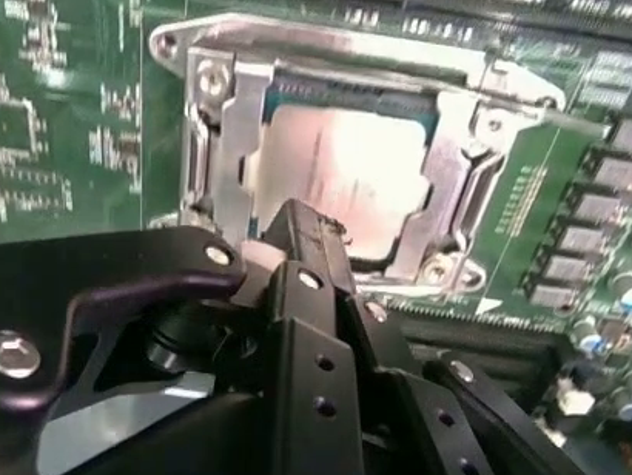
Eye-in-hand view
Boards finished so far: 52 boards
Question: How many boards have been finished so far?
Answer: So far, 52 boards have been finished.

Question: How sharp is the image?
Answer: The image is somewhat soft and blurry, with fine details hard to make out.

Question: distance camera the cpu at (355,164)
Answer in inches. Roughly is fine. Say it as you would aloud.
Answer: six inches

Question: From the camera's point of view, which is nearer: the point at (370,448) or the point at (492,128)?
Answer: the point at (370,448)

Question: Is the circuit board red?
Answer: No, it is green.

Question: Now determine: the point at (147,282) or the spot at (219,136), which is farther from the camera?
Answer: the spot at (219,136)

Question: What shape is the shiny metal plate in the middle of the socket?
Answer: It is roughly square with rounded corners.

